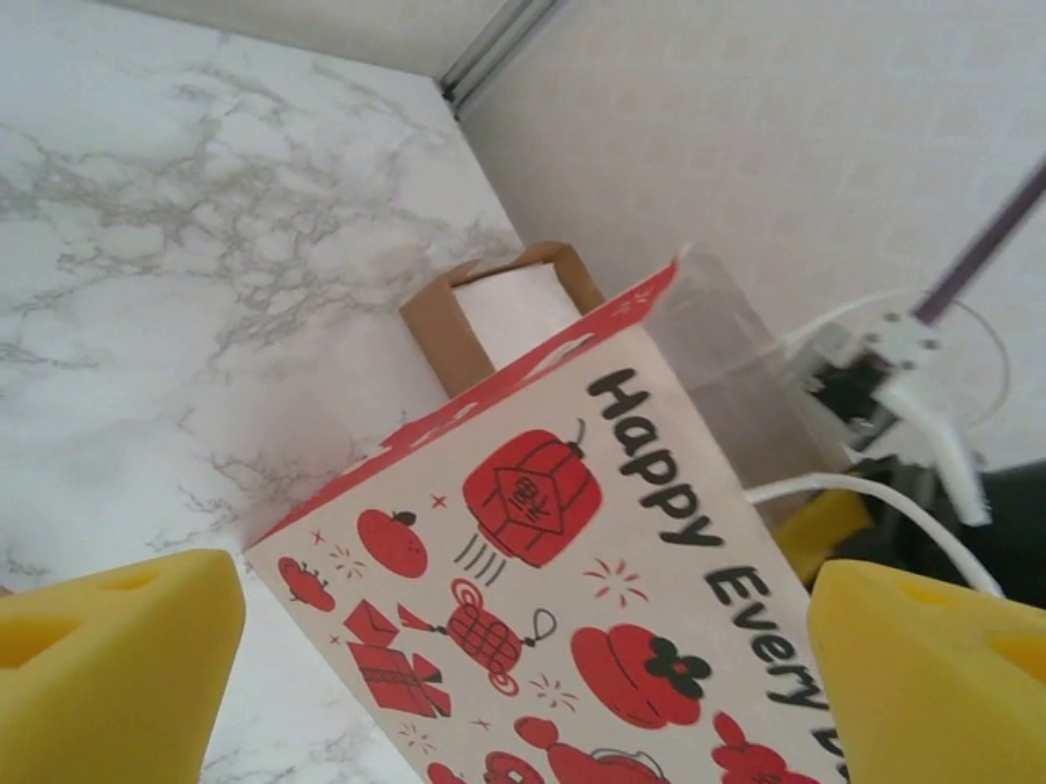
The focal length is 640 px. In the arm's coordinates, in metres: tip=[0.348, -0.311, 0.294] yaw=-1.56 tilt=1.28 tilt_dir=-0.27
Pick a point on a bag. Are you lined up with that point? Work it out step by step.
Bag: pixel (572, 556)
Spot straight below the gripper: (57, 762)
Offset right in the picture ≈ 0.104 m
Offset up in the picture ≈ 0.062 m
Picture right, in the arm's axes = (cos(yaw), sin(yaw)) = (cos(-1.56), sin(-1.56)) = (0.011, -1.000)
Picture up, in the arm's axes = (-sin(yaw), cos(yaw)) = (1.000, 0.011)
Move = offset right × picture right + offset up × picture up = 0.104 × (0.011, -1.000) + 0.062 × (1.000, 0.011) = (0.063, -0.103) m
Goal = tip + move = (0.348, -0.311) + (0.063, -0.103) = (0.411, -0.414) m
Distance to move = √(0.063² + (-0.103)²) = 0.121 m
Lined up (within 0.02 m)? 0.121 ≥ 0.02, so no
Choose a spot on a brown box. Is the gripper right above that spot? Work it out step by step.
Brown box: pixel (438, 327)
Spot straight below the gripper: (57, 762)
Offset right in the picture ≈ 0.133 m
Offset up in the picture ≈ 0.307 m
Picture right, in the arm's axes = (cos(yaw), sin(yaw)) = (cos(-1.56), sin(-1.56)) = (0.011, -1.000)
Picture up, in the arm's axes = (-sin(yaw), cos(yaw)) = (1.000, 0.011)
Move = offset right × picture right + offset up × picture up = 0.133 × (0.011, -1.000) + 0.307 × (1.000, 0.011) = (0.308, -0.130) m
Goal = tip + move = (0.348, -0.311) + (0.308, -0.130) = (0.656, -0.441) m
Distance to move = √(0.308² + (-0.130)²) = 0.334 m
Lined up (within 0.02 m)? 0.334 ≥ 0.02, so no
